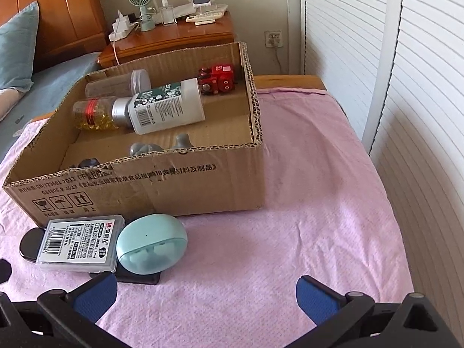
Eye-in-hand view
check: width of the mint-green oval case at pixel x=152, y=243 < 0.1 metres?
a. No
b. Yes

b. Yes

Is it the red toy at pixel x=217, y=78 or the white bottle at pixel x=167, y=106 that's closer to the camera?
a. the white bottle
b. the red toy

a. the white bottle

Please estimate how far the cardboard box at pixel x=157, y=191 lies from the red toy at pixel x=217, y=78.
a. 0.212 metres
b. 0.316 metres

a. 0.212 metres

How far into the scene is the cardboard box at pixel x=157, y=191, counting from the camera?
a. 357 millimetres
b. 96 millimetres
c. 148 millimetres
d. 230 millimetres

d. 230 millimetres

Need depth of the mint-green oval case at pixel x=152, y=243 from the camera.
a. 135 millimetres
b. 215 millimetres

b. 215 millimetres

